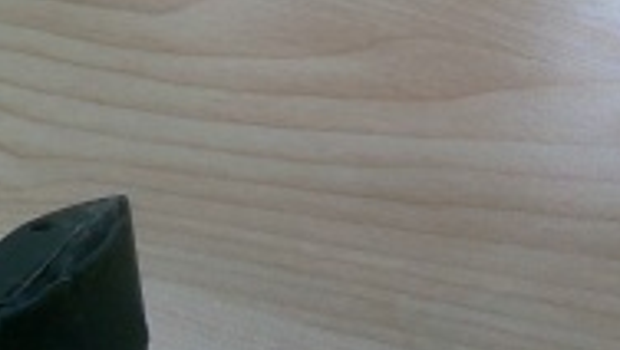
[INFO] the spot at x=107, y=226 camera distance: 8.6 cm
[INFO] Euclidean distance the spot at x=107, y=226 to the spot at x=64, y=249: 0.7 cm
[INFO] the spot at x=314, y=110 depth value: 16.8 cm
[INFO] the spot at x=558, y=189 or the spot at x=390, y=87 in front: the spot at x=558, y=189
